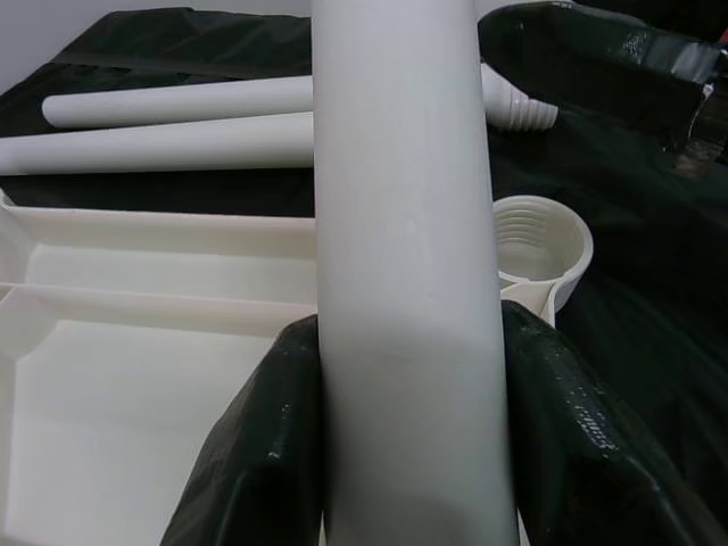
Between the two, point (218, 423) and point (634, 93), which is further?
point (634, 93)

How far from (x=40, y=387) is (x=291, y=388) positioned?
22.9 centimetres

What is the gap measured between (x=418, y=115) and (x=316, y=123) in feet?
0.067

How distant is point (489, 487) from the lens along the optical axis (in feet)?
0.225

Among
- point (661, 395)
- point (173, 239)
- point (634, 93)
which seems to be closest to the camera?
point (634, 93)

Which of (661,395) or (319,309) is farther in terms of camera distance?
(661,395)

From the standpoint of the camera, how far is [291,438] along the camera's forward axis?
0.199ft

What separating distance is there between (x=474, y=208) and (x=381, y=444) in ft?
0.133

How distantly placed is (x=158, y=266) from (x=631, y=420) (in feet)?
0.799

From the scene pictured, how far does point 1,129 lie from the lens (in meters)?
0.386

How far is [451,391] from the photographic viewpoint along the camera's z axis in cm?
6.8

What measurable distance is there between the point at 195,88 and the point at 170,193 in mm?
77

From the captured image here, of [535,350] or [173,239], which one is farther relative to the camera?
[173,239]

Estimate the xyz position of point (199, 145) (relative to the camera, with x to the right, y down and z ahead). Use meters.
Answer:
(-0.105, -0.080, 0.287)

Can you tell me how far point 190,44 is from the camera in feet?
1.344

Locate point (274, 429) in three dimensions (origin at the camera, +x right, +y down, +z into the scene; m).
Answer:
(-0.012, 0.020, 0.061)

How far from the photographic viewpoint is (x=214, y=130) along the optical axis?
288mm

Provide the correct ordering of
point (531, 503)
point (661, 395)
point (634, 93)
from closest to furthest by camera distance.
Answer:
point (531, 503)
point (634, 93)
point (661, 395)

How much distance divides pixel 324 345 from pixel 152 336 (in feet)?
0.615

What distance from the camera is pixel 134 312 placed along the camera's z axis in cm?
23.6

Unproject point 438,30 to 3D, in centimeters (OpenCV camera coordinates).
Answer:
(1.2, -4.3, 8.2)

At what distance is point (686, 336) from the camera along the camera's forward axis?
0.208 metres

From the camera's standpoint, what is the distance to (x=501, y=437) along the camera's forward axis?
0.071 m
